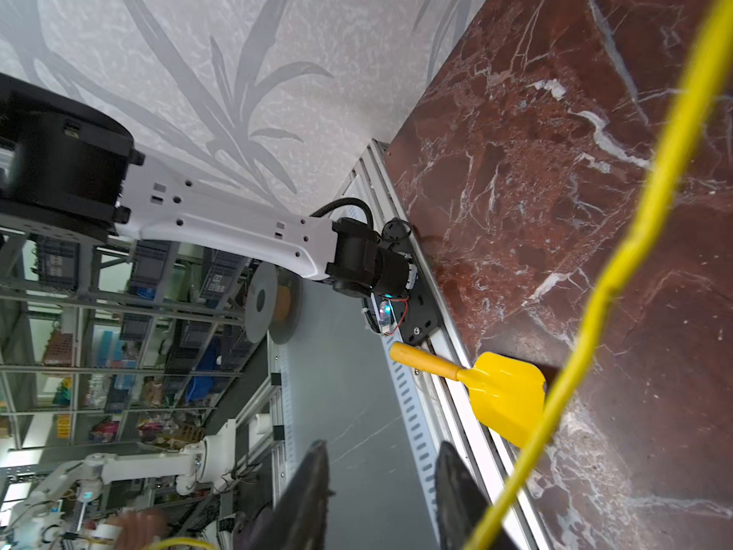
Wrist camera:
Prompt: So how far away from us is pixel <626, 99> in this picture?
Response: 27.9 cm

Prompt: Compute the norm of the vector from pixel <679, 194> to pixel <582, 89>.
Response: 14.6 cm

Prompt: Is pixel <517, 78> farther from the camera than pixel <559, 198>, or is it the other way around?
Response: Pixel <517, 78>

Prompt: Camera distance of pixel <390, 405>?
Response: 44.6 cm

